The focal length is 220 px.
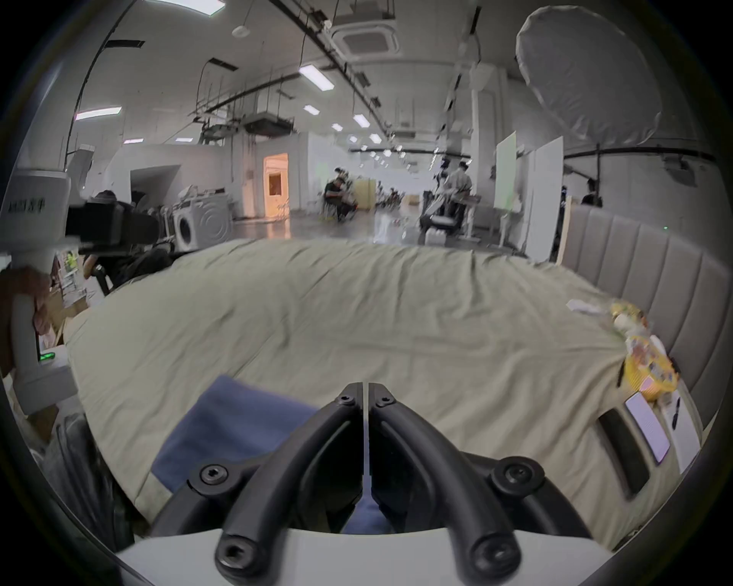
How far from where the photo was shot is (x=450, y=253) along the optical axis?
868 mm

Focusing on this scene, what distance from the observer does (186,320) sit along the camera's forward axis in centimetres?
36.5

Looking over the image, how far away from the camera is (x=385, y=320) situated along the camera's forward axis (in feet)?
1.35

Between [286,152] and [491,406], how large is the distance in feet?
26.64

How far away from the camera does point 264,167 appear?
20.521 feet

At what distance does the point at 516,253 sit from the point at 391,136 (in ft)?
19.77

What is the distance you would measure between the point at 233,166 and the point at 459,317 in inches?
332.46

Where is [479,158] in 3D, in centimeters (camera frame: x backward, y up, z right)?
(-445.2, 352.5, 293.8)

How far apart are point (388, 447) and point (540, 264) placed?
3.638 feet

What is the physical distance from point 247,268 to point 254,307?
11.70 inches

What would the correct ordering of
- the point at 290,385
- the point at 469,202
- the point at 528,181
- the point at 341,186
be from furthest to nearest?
the point at 341,186 > the point at 469,202 > the point at 528,181 > the point at 290,385

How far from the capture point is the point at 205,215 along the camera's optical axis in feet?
6.49

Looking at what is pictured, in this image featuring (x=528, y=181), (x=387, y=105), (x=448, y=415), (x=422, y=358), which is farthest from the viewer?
(x=387, y=105)

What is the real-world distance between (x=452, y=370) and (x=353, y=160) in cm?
787.9

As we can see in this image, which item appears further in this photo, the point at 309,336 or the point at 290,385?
the point at 309,336

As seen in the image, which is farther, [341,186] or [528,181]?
[341,186]

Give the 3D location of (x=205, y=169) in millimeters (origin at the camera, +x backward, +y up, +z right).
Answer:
(-5106, 4111, -5374)

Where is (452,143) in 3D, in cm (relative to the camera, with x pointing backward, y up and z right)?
(-557.9, 485.4, 276.7)

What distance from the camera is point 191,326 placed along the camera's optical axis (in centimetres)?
34.8

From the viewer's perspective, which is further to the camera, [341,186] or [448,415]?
[341,186]

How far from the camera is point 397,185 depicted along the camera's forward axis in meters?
6.66

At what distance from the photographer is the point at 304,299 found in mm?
477

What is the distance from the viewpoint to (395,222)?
5212mm
